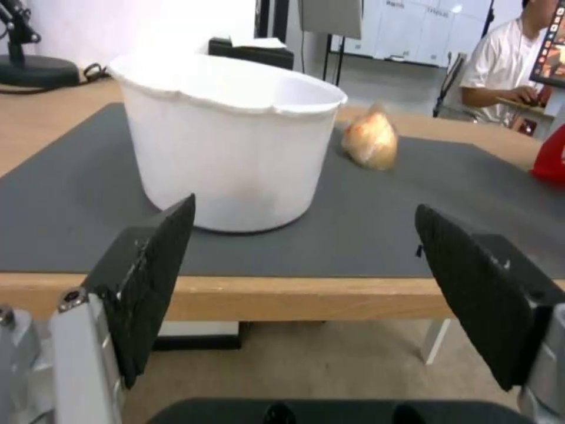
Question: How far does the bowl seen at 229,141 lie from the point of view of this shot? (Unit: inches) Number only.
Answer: 9.1

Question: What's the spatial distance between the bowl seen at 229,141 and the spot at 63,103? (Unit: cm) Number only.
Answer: 46.0

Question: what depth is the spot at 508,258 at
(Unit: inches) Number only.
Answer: 3.4

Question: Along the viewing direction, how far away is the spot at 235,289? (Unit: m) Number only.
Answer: 0.228

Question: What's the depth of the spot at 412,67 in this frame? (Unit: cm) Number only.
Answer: 320.4

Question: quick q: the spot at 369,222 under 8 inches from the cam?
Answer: no

